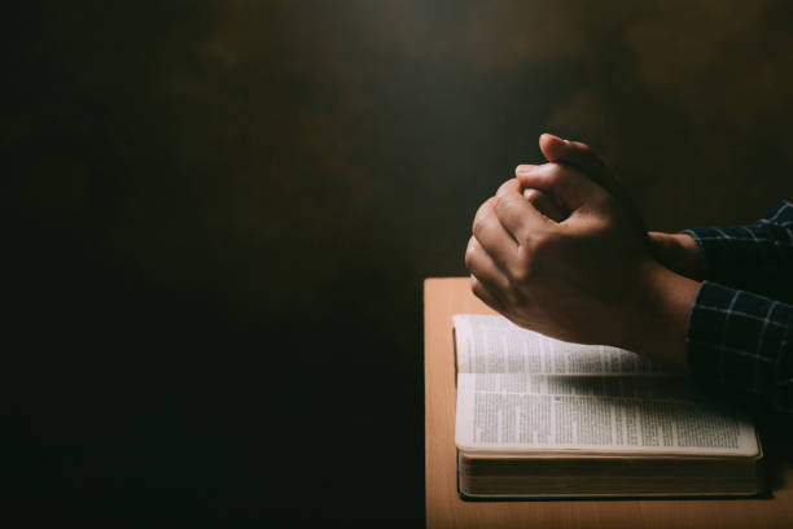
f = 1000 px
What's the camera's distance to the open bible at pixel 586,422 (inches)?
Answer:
27.1 inches
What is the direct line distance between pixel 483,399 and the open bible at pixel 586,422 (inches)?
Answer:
2.9 inches
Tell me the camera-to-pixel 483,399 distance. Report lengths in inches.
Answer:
28.0 inches
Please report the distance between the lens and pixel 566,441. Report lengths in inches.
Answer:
26.5 inches
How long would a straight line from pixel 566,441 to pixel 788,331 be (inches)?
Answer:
6.6 inches
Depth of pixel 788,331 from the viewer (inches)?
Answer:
26.5 inches
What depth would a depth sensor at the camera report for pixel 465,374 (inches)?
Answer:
29.1 inches
